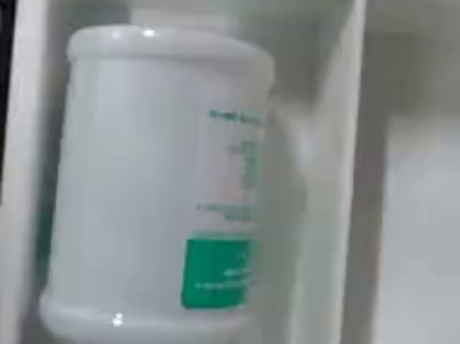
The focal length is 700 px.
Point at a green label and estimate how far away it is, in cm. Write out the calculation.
Pixel: (213, 260)
Endpoints: (216, 236), (216, 308)
Apparent size = 308 - 236 = 72 px
True size ~ 1.4 cm
Distance from the camera = focal length * true size / apparent size = 700 * 1.4 / 72 = 13.6 cm
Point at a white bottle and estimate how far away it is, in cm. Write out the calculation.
Pixel: (141, 310)
Endpoints: (50, 261), (247, 283)
Apparent size = sqrt((247 - 50)**2 + (283 - 261)**2) = 198 px
True size ~ 4.0 cm
Distance from the camera = focal length * true size / apparent size = 700 * 4.0 / 198 = 14.1 cm
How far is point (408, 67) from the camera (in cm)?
18.0
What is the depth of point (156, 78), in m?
0.134
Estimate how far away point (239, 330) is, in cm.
14.2
